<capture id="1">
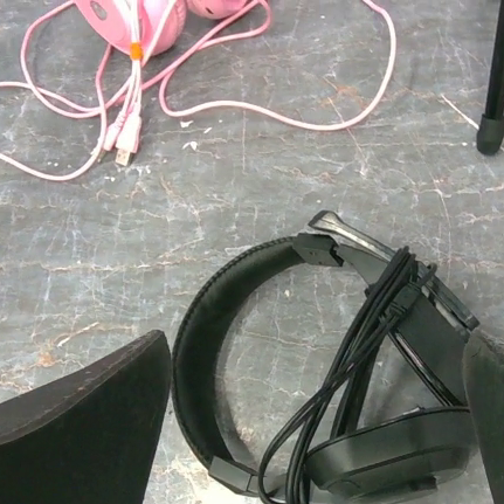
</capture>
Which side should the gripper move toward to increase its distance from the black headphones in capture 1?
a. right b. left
b. left
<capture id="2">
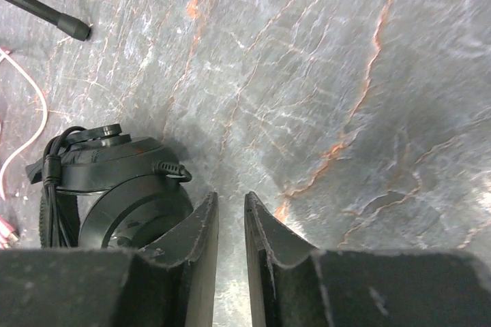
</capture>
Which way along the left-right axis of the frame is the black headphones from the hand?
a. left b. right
a. left
